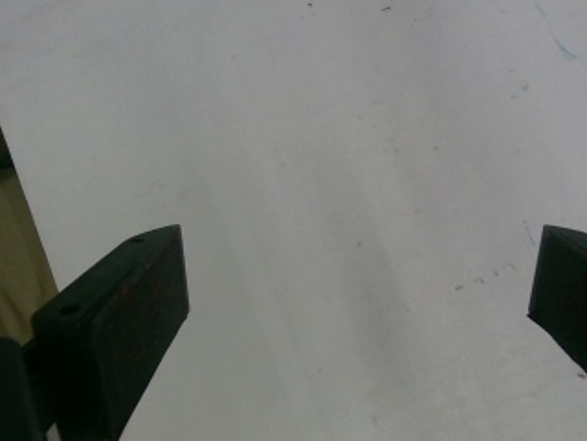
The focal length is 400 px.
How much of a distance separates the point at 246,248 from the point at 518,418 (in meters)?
0.168

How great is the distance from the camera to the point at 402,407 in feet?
0.676

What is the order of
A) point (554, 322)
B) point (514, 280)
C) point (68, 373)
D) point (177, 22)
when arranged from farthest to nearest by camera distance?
point (177, 22) > point (514, 280) > point (554, 322) > point (68, 373)

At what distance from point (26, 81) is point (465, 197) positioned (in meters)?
0.253

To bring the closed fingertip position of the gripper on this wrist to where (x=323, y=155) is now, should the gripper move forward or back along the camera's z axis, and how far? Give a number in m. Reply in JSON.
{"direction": "forward", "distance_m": 0.103}

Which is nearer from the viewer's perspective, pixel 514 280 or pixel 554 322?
pixel 554 322

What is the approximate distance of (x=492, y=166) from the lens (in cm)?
20.5

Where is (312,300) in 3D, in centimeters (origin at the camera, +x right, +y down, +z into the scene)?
(1.1, 4.3, 21.3)

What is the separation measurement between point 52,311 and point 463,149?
0.651ft

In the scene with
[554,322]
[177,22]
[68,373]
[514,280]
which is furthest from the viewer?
[177,22]

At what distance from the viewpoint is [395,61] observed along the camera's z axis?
8.34 inches

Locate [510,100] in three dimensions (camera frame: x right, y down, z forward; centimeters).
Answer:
(11.6, -6.4, 20.4)

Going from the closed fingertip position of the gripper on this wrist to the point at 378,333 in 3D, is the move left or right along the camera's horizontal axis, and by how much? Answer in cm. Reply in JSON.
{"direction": "right", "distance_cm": 2.9}

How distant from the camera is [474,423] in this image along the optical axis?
201 mm

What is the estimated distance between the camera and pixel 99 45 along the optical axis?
231 millimetres

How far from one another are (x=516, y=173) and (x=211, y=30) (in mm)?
183

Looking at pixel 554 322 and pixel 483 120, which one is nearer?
pixel 554 322

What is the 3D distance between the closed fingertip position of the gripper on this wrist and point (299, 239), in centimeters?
10.5

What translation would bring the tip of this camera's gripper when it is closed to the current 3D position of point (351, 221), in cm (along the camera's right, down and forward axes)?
(1.5, -0.6, 10.1)

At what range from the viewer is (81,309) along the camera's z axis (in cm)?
6.4

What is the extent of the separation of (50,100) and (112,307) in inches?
8.44

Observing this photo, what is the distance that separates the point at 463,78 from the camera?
208 mm

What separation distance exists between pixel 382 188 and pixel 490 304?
0.273ft

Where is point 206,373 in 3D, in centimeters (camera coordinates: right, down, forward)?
(-4.7, 8.3, 21.9)

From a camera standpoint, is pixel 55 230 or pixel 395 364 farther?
pixel 55 230

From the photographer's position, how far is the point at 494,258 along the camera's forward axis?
20.3 cm

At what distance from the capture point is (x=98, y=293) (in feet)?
0.224
